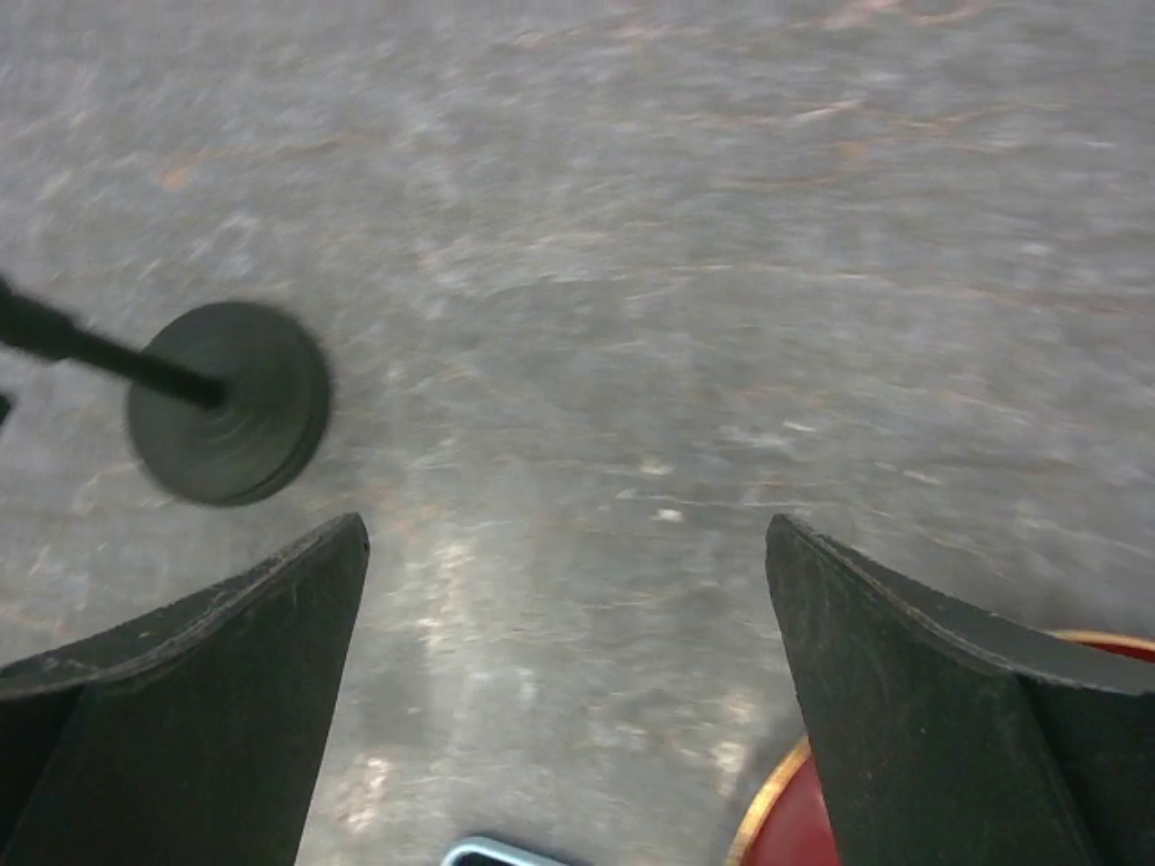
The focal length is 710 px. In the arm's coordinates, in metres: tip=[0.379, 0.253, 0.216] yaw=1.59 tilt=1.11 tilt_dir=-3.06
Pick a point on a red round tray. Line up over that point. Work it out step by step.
Red round tray: pixel (784, 830)
Going straight down, the gripper lands at: (617, 575)
Error right in the picture ≈ 0.070 m
Error up in the picture ≈ -0.109 m
Picture right, in the arm's axes = (cos(yaw), sin(yaw)) = (cos(1.59), sin(1.59)) = (-0.019, 1.000)
Picture up, in the arm's axes = (-sin(yaw), cos(yaw)) = (-1.000, -0.019)
Move = error right × picture right + error up × picture up = 0.070 × (-0.019, 1.000) + (-0.109) × (-1.000, -0.019) = (0.108, 0.072) m
Target = tip + move = (0.379, 0.253) + (0.108, 0.072) = (0.487, 0.325) m
Distance to move = √(0.108² + 0.072²) = 0.130 m
Lined up already (within 0.02 m)? 0.130 ≥ 0.02, so no
